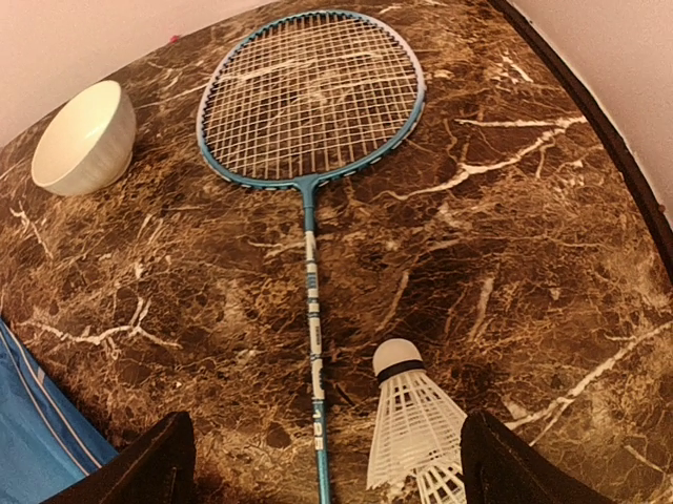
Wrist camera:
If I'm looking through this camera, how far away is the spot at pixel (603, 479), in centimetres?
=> 14.4 centimetres
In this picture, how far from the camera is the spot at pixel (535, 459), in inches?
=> 2.5 inches
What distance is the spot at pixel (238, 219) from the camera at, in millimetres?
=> 261 millimetres
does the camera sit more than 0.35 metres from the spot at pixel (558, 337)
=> No
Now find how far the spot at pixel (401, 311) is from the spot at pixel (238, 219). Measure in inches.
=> 5.3 inches
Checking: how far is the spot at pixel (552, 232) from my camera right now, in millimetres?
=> 209 millimetres
